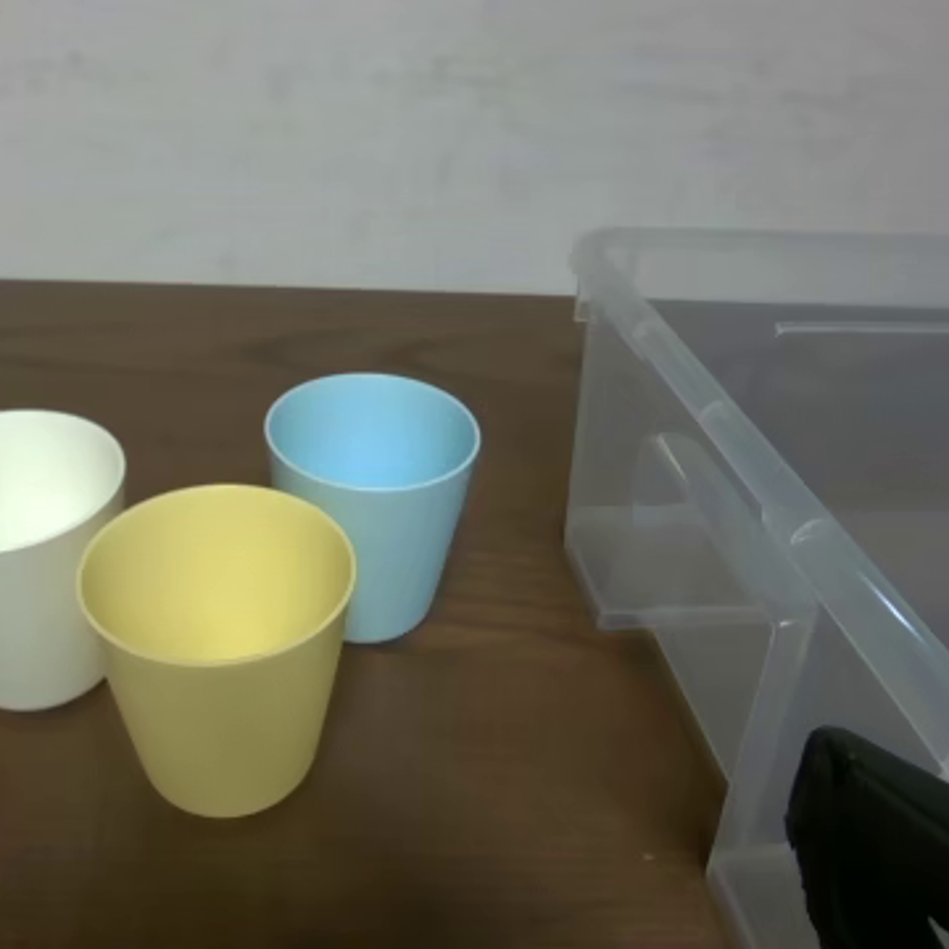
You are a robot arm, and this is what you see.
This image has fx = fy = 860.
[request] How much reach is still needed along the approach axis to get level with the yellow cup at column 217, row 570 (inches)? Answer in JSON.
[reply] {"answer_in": 6.5}
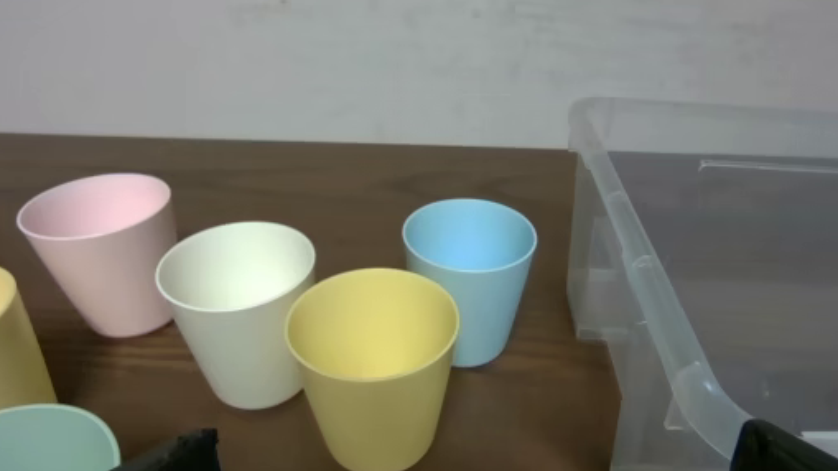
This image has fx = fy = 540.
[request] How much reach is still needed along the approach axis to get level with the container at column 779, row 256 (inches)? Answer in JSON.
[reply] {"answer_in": 11.7}
